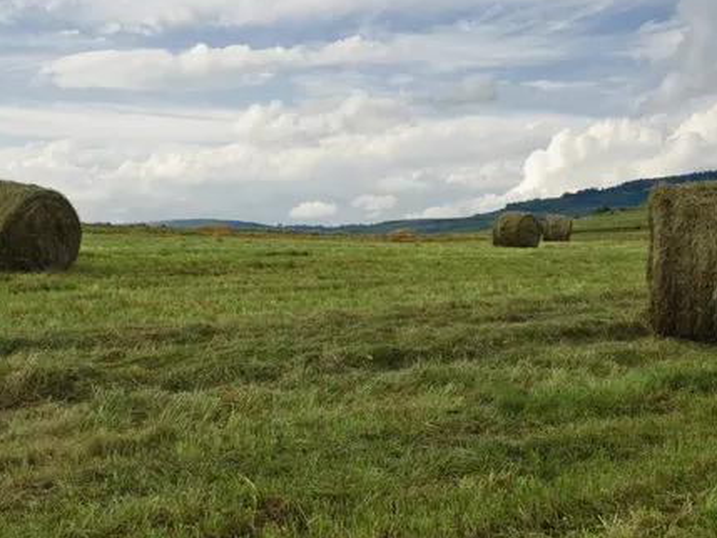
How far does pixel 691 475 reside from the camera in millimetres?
5327

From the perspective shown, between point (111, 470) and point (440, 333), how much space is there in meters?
6.17

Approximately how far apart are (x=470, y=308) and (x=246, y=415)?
24.1 feet

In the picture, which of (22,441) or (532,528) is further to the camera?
(22,441)

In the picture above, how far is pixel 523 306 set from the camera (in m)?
14.2

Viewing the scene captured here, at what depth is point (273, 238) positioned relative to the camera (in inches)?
1911

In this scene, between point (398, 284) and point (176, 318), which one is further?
point (398, 284)

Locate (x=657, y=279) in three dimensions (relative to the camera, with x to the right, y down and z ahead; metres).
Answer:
(4.56, 0.17, 12.27)

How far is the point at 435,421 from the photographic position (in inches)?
274

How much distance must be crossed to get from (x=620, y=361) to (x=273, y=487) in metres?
6.19

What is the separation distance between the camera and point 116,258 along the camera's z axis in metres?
25.7

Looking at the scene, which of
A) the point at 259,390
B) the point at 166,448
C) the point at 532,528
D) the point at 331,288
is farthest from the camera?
the point at 331,288

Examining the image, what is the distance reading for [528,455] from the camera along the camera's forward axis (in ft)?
19.7

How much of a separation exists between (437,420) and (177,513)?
2844 mm

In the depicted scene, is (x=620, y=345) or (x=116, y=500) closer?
(x=116, y=500)

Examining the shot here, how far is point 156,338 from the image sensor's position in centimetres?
1076

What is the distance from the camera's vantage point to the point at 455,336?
10.8m

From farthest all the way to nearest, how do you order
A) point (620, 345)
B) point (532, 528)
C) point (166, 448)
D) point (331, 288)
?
1. point (331, 288)
2. point (620, 345)
3. point (166, 448)
4. point (532, 528)

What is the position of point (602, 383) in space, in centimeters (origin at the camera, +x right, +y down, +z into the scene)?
(252, 118, 828)

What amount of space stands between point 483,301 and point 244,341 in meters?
5.85

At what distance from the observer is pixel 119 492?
5.31 m

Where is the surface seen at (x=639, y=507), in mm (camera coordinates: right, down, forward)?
(1686, 1431, 4799)

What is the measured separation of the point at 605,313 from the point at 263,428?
8.59 m
